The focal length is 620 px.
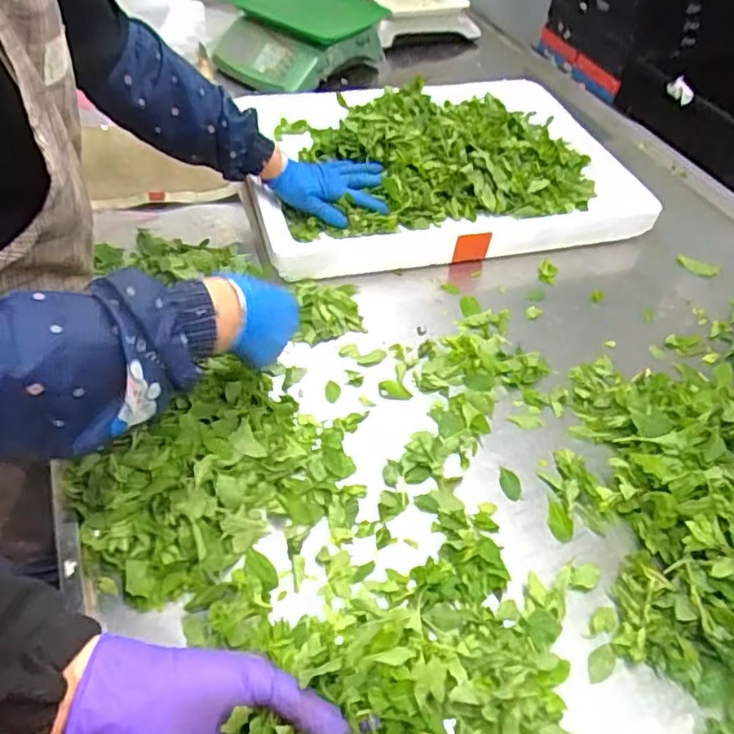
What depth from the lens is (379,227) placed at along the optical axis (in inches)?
35.07

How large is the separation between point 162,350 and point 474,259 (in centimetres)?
54.4

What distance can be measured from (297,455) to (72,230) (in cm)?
30.3

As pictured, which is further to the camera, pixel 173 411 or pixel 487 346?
pixel 487 346

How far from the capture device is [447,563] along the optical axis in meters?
0.57

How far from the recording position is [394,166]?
3.024 ft

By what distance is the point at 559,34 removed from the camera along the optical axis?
198.3 cm

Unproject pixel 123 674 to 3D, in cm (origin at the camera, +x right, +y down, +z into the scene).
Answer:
(-13.7, 17.3, 34.7)

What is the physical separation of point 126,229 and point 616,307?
70.7 centimetres

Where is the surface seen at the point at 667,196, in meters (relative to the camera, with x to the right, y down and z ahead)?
(0.525, -0.297, 1.079)

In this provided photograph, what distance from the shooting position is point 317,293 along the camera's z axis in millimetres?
822

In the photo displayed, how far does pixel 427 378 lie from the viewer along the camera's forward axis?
2.450 feet

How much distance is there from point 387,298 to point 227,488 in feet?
1.21

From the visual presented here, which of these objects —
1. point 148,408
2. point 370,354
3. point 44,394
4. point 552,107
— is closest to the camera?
point 44,394

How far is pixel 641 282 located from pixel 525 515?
18.37 inches

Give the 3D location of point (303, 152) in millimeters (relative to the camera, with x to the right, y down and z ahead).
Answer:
(-100, -339, 976)

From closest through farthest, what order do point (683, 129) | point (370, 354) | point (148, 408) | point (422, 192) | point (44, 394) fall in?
1. point (44, 394)
2. point (148, 408)
3. point (370, 354)
4. point (422, 192)
5. point (683, 129)

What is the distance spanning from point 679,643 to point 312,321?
0.52 metres

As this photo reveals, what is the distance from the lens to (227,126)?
0.80 meters

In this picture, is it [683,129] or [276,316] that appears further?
[683,129]

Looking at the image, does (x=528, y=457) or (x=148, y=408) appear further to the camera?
(x=528, y=457)

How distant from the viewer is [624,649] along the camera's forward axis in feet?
1.78

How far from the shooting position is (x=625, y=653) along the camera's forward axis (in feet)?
1.78
